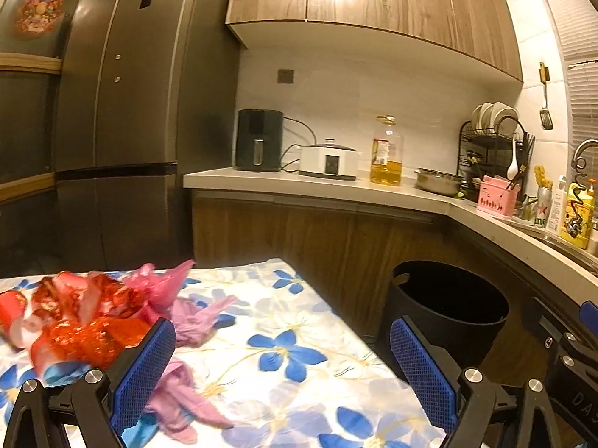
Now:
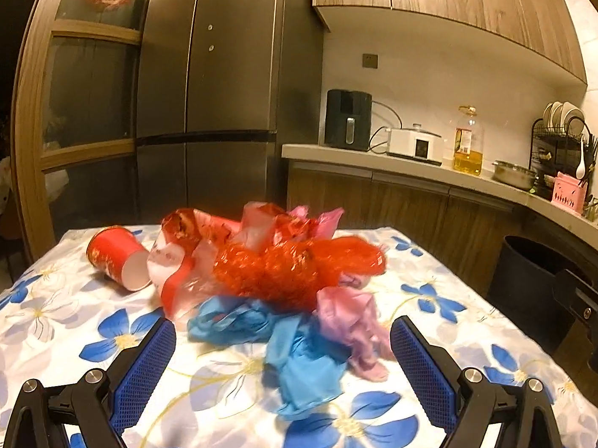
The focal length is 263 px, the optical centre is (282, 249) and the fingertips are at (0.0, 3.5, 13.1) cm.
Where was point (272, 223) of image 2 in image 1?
[99, 294]
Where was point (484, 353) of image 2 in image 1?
[326, 418]
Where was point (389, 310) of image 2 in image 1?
[220, 370]
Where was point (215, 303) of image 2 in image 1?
[54, 369]
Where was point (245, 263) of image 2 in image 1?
[66, 339]
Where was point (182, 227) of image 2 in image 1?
[49, 293]
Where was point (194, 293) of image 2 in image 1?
[48, 358]
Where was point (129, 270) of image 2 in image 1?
[14, 333]
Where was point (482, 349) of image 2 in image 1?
[324, 413]
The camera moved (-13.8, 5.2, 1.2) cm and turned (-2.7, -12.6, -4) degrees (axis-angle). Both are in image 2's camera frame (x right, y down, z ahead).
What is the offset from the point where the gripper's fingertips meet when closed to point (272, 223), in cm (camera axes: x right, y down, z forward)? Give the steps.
Match in image 1: (99, 294)
Lens distortion: too large to triangulate
Estimated depth ≈ 26.5 cm
Right of the camera = (x − centre x) × depth / focal length = (272 − 282) × 26.5 / 263 = -1.0 cm
Down from the camera = (y − centre y) × depth / focal length = (223 − 249) × 26.5 / 263 = -2.6 cm
Offset = (right, down, depth) − fingertips = (-1.0, -2.6, 26.5) − (0.0, 3.5, 13.1) = (-1.0, -6.1, 13.4) cm
Between the fingers? no
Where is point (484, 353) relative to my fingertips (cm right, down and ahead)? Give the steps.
Match in image 1: (326, 418)
Lens distortion: too large to triangulate
Estimated depth ≈ 20.7 cm
Right of the camera ≈ 22.2 cm
Down from the camera ≈ 11.4 cm
Offset = (right, down, depth) − fingertips = (22.2, 11.4, 20.7) − (0.0, 3.5, 13.1) = (22.2, 7.9, 7.6) cm
Between the fingers? no
